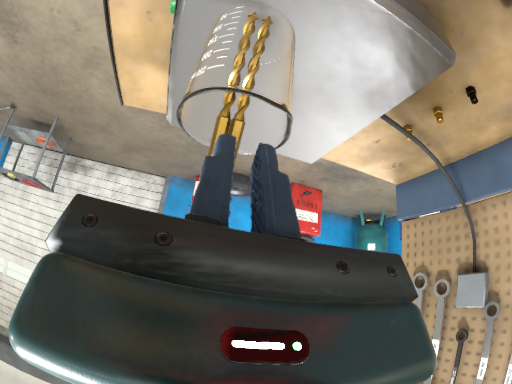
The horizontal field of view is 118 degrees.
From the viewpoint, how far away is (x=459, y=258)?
0.397m

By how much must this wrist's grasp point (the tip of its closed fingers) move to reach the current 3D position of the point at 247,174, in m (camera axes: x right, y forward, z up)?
(-0.098, 2.918, 0.192)

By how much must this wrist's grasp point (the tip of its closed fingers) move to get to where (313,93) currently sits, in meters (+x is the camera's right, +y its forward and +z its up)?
(0.066, 0.086, 0.077)

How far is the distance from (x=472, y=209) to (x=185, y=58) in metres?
0.587

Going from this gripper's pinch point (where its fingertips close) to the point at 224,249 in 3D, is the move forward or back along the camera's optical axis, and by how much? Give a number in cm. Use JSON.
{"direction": "back", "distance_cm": 8.9}

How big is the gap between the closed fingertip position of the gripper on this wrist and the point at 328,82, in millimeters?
131

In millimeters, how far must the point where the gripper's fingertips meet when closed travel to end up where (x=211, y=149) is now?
30

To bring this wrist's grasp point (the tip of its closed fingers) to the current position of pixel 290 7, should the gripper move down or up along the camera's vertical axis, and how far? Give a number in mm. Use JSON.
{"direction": "up", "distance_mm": 111}

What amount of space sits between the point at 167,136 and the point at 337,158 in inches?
85.32

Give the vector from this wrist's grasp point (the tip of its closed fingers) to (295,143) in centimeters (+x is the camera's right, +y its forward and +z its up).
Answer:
(6.2, 18.8, 4.4)

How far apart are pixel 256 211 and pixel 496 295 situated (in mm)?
526

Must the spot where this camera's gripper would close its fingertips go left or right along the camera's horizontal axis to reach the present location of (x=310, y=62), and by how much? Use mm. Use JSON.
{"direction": "right", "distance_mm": 56}

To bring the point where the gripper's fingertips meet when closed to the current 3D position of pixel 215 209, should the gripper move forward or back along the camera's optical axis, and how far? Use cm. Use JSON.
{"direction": "back", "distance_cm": 6.1}

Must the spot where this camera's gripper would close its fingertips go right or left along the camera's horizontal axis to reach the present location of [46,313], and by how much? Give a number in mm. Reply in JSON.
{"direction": "left", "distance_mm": 33}

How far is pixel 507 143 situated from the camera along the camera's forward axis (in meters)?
0.305

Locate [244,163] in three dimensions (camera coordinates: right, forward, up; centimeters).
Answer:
(-12.9, 276.7, 31.9)

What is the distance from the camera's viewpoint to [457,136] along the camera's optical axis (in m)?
0.358

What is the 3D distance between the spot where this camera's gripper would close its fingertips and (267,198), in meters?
0.054

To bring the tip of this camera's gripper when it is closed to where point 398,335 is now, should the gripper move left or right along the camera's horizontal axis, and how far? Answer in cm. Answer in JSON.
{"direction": "right", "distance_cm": 4.6}

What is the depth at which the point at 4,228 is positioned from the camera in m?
2.407
